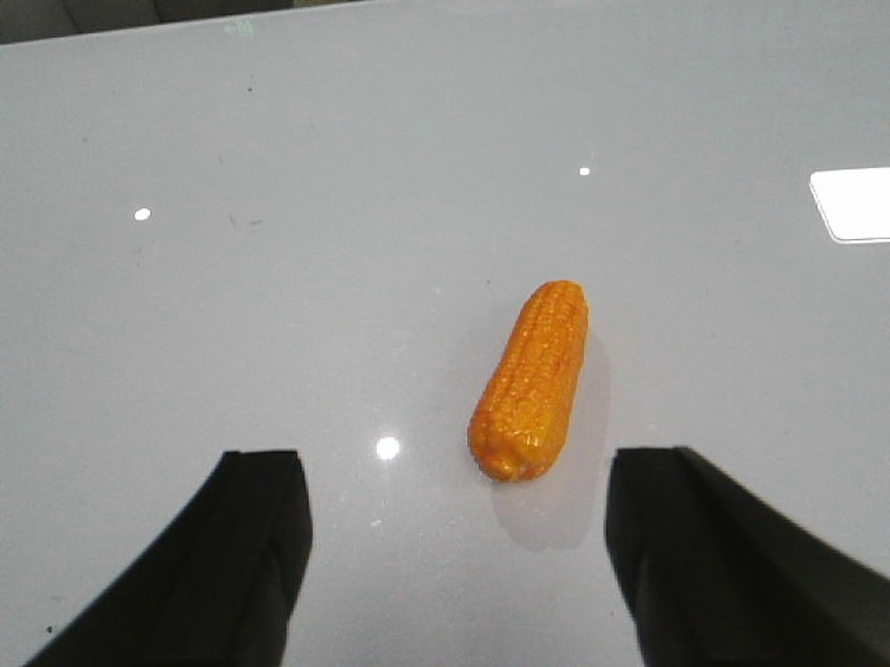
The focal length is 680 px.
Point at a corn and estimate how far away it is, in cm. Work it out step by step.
Pixel: (518, 430)
Edges: (499, 364), (572, 398)
Span in pixels = sqrt((572 - 499)**2 + (398 - 364)**2) = 81 px
Real span ~ 4.1 cm
Depth = focal length * real span / span in pixels = 680 * 4.1 / 81 = 34.4 cm
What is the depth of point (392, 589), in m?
0.327
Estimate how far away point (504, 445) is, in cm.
32.3
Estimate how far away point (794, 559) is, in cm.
7.9
